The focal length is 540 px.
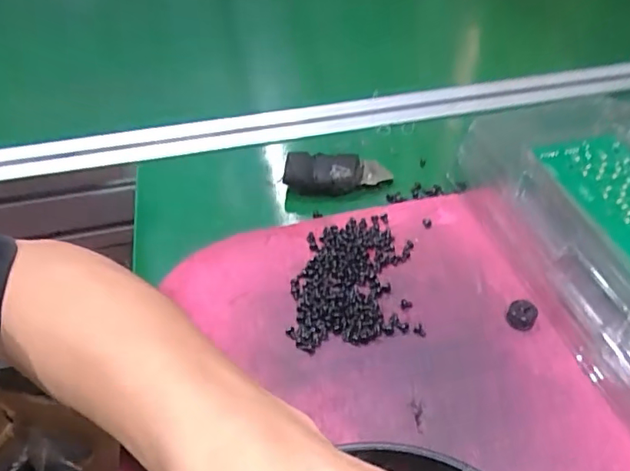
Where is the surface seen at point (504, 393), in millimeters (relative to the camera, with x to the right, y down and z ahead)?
(91, 76, 255)

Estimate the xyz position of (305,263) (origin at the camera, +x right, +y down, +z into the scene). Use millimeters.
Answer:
(-5, 16, 314)

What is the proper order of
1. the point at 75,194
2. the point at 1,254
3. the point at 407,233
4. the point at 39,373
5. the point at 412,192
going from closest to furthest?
the point at 39,373
the point at 1,254
the point at 407,233
the point at 412,192
the point at 75,194

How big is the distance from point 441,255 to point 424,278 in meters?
0.02

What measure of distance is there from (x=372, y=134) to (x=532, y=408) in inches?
9.38

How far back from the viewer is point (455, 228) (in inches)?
13.02

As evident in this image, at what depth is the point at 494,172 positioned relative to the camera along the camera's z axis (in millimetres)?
368

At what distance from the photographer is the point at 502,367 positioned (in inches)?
10.44

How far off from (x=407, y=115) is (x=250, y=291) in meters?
0.22

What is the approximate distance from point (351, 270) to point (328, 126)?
16.6cm

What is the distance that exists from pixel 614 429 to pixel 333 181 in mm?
212

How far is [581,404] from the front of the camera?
248mm

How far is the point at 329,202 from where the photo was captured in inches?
14.44

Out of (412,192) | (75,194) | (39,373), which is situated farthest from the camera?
(75,194)

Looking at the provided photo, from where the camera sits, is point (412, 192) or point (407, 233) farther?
point (412, 192)

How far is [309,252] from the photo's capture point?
0.32m

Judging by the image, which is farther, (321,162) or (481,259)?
(321,162)

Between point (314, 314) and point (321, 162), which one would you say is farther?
point (321, 162)

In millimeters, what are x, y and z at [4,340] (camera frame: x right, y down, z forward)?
(-148, 51, 262)

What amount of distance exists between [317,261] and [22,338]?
0.496ft

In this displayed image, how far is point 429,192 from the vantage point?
0.36m

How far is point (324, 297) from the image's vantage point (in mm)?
293

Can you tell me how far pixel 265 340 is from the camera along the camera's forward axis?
0.28 meters
